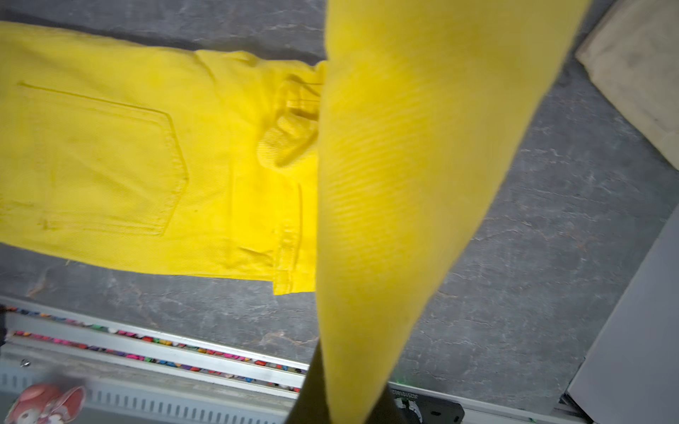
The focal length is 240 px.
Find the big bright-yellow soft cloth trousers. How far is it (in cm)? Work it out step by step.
Location: (159, 161)
Opposite edges: (142, 272), (170, 49)
Apparent size = √((170 − 142)² + (272 − 49)²) = 225 px
Actual size ≈ 21.4 cm
Depth = focal length × actual size / apparent size = 240 × 21.4 / 225 = 22.8 cm
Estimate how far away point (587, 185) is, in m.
0.293
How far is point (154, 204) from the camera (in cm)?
24.4
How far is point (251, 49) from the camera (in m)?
0.233
